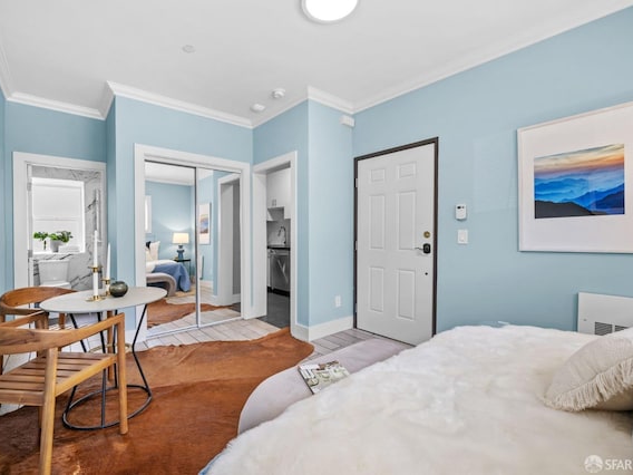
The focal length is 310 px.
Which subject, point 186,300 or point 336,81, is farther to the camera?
point 186,300

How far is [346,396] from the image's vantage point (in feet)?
3.31

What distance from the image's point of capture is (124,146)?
3117mm

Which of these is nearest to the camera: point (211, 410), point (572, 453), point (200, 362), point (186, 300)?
point (572, 453)

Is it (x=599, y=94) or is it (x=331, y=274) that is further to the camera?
(x=331, y=274)

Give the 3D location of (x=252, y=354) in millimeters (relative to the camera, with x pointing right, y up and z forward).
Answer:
(-617, -1110, 2951)

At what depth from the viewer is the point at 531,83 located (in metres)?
2.47

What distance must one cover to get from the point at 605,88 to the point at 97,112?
4795 millimetres

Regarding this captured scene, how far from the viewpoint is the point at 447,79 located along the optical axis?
2946 millimetres

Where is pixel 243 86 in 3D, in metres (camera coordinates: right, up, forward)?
(-0.76, 1.56, 3.20)

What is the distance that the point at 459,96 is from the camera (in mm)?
2870

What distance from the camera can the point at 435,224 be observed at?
9.98 feet

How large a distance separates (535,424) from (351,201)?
304cm

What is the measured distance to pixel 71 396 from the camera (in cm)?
188

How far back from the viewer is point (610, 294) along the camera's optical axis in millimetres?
2144

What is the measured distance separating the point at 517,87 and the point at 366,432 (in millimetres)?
2804

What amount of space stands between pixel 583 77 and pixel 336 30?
177 cm

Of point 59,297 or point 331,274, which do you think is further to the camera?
point 331,274

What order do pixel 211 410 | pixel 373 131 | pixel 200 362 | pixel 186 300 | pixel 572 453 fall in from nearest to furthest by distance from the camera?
pixel 572 453 → pixel 211 410 → pixel 200 362 → pixel 373 131 → pixel 186 300

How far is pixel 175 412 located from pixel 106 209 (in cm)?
284

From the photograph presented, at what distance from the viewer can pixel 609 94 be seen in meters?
2.15

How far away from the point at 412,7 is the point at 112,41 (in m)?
2.30

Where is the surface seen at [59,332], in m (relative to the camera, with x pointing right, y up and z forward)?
(-1.11, -0.41, 1.30)
